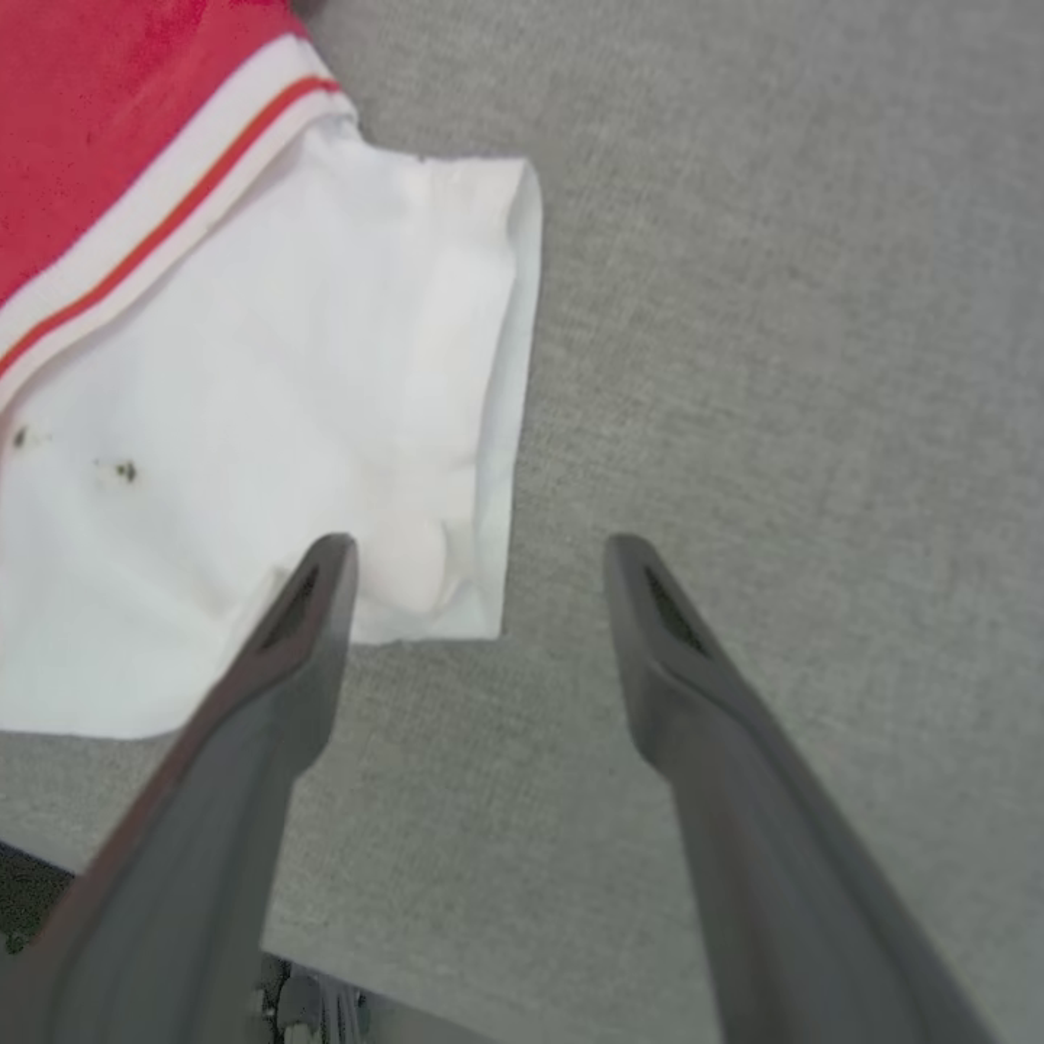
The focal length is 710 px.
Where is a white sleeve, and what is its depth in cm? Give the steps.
Position in the image: (286, 408)
Edge pixels: (10, 409), (513, 464)
Apparent span = sqrt((513 - 10)^2 + (464 - 409)^2) = 506 px
Actual span: about 10.3 cm
Depth = focal length * actual span / apparent span = 710 * 10.3 / 506 = 14.5 cm
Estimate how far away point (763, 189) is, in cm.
15.3
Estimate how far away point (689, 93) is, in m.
0.154
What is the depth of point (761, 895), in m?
0.060
